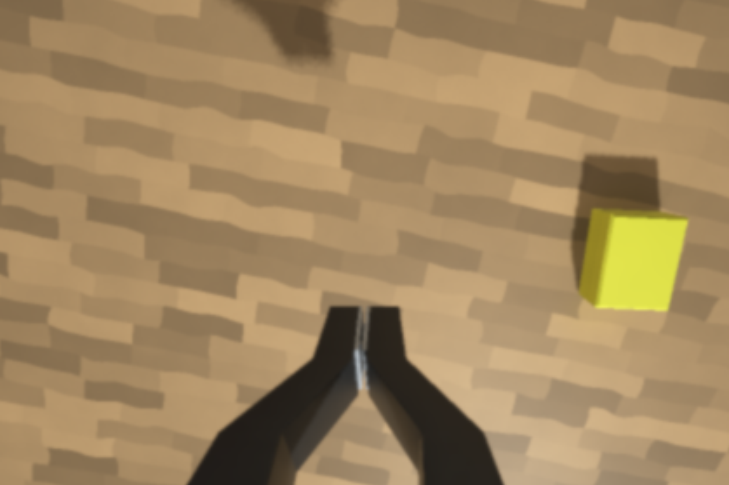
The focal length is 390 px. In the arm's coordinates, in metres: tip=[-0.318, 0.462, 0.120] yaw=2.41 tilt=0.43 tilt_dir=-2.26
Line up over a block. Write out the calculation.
Block: pixel (632, 258)
Where the gripper would land: (381, 259)
Error right in the image ~ 0.115 m
Error up in the image ~ 0.008 m
Image right, in the arm's axes = (cos(yaw), sin(yaw)) = (cos(2.41), sin(2.41)) = (-0.744, 0.668)
Image up, in the arm's axes = (-sin(yaw), cos(yaw)) = (-0.668, -0.744)
Move = error right * image right + error up * image up = 0.115 * (-0.744, 0.668) + 0.008 * (-0.668, -0.744) = (-0.091, 0.071) m
Target = tip + move = (-0.318, 0.462) + (-0.091, 0.071) = (-0.409, 0.533) m
Distance to move = sqrt((-0.091)**2 + 0.071**2) = 0.115 m
Lined up to begin with (within 0.02 m)? 0.115 >= 0.02, so no
